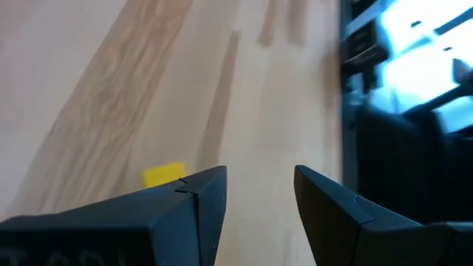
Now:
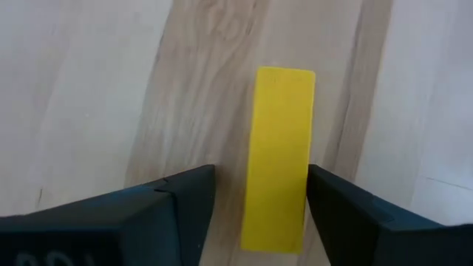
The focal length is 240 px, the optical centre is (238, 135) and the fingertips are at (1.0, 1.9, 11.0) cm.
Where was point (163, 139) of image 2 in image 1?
[47, 197]
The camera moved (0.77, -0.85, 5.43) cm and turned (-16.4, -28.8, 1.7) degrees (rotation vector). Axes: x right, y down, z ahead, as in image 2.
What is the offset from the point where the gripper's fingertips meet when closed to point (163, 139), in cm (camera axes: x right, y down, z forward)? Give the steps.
In image 1: (47, 197)
Lens distortion: small
Without the rotation = (47, 197) rotated by (16.4, 28.8, -1.7) degrees = (200, 123)
Shift in x = 200 − 163 = 37 px
Pixels from centre = 200 − 238 = -38 px
Depth = (focal length × move right − pixels from centre × move ahead) ÷ shift = (240 × 0.77 − (-38) × 5.43) ÷ 37 = (184.8 − (-206.34)) ÷ 37 = 391.14 ÷ 37 = 10.6 cm
Right of the camera = (x − centre x) × depth ÷ focal length = (163 − 238) × 10.6 ÷ 240 = -3.3 cm
Down from the camera = (y − centre y) × depth ÷ focal length = (139 − 135) × 10.6 ÷ 240 = 0.2 cm
From the fingertips = (right, down, depth) − fingertips = (-3.3, 0.2, 10.6) − (1.0, 1.9, 11.0) = (-4.3, -1.7, -0.4) cm
Would the fingertips close on that exact spot? maybe
